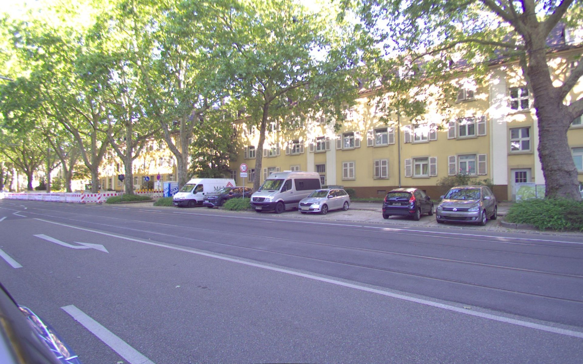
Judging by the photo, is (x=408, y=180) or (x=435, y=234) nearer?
(x=435, y=234)

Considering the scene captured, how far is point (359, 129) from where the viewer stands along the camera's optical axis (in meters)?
29.6

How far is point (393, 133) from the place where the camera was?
90.0ft

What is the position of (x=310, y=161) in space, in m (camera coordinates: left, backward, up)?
(-2.58, -32.90, 2.02)

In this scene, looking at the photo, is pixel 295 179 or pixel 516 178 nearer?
pixel 295 179

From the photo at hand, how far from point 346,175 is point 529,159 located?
47.2 feet

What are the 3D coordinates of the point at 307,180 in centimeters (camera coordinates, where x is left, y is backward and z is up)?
(-139, -2082, -1)

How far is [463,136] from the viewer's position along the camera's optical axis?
24.1m

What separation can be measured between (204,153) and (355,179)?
1942cm

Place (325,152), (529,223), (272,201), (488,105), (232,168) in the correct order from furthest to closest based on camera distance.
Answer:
1. (232,168)
2. (325,152)
3. (488,105)
4. (272,201)
5. (529,223)

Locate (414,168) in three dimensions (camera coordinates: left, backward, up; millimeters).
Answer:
(-11140, -26415, 1041)

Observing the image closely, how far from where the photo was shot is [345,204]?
19441mm

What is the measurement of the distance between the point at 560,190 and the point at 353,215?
8.84 m

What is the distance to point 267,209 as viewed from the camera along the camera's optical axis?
59.1 feet

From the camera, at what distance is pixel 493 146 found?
74.1 ft

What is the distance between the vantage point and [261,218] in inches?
602

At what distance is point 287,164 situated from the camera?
35132 millimetres

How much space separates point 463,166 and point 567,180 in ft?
44.0

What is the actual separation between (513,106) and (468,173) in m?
9.07

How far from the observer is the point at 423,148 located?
2585cm

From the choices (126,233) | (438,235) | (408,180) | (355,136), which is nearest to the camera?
(438,235)

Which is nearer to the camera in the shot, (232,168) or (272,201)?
(272,201)

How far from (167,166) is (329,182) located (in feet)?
101
